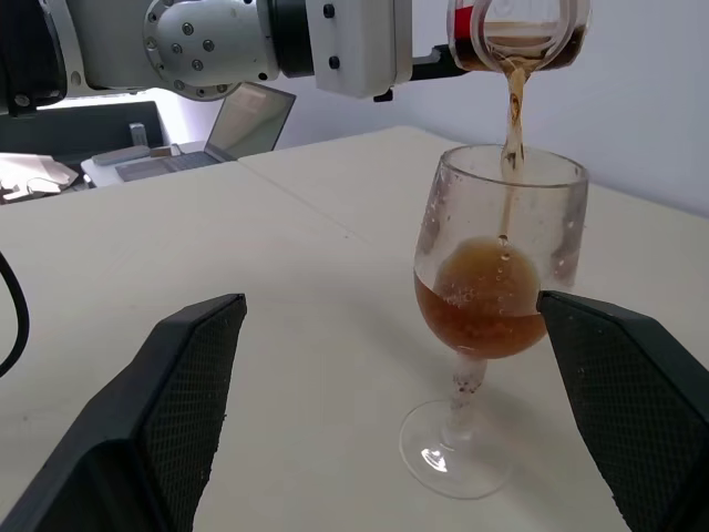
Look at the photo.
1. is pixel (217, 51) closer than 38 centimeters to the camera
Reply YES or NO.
YES
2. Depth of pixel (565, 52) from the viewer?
18.2 centimeters
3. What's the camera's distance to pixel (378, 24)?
18.0 centimeters
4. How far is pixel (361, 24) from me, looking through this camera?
17.8 centimeters
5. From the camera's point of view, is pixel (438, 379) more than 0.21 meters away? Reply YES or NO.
YES
